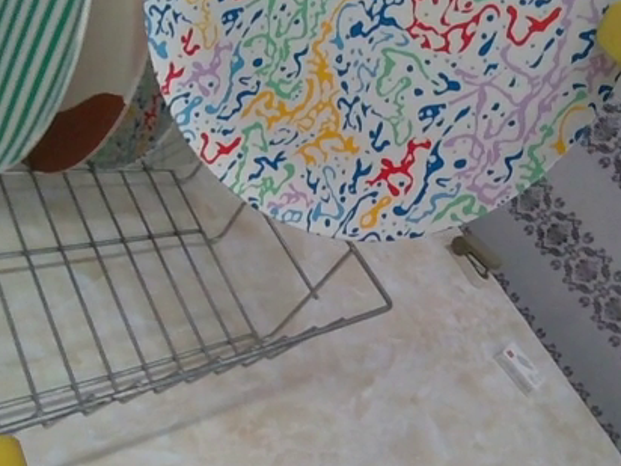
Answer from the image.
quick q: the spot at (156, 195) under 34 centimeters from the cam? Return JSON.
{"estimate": false}

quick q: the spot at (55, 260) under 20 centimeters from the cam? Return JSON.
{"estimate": false}

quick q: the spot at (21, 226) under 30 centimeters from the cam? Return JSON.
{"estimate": false}

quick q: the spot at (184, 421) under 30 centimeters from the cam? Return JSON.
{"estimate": false}

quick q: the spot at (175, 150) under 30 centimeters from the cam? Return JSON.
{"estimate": false}

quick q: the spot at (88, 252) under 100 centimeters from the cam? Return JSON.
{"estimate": true}

